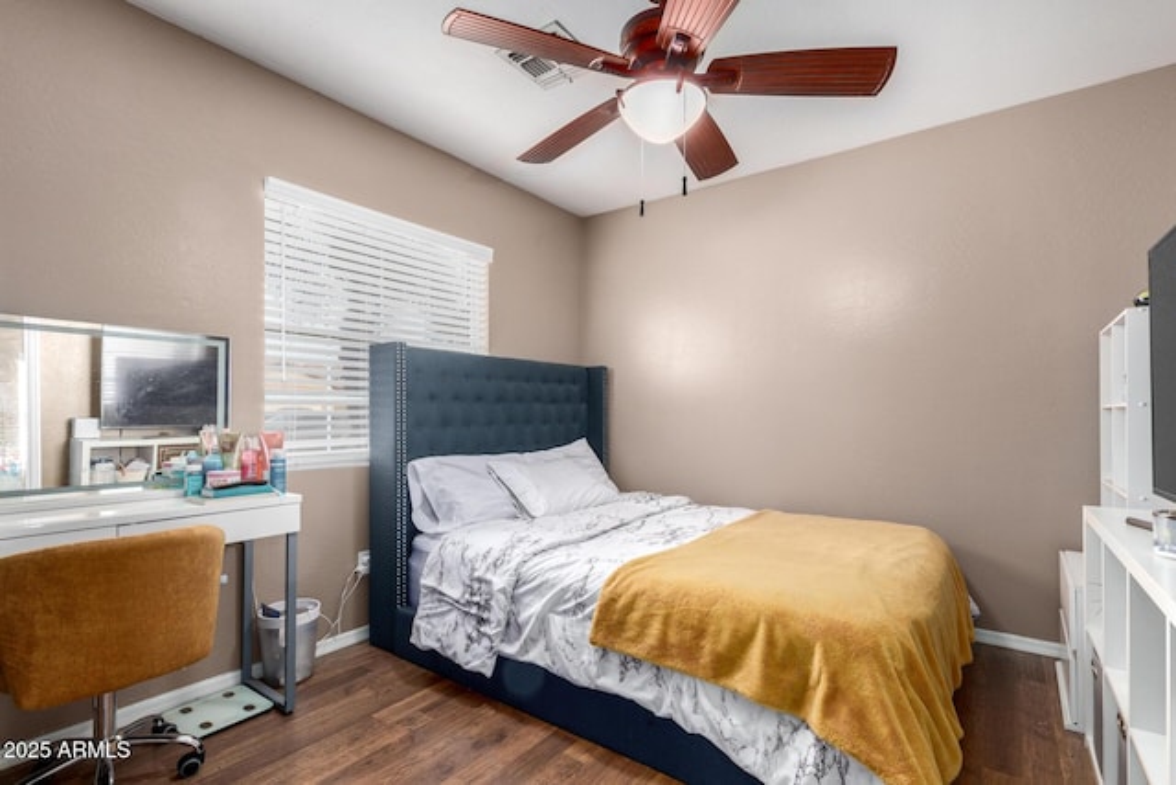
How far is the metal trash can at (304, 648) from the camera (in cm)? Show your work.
Endpoints: (281, 600), (281, 687)
True size ~ 36.9 cm
Apparent size = 687 - 600 = 87 px
Focal length ~ 590 px
Depth = focal length * true size / apparent size = 590 * 36.9 / 87 = 250.2 cm
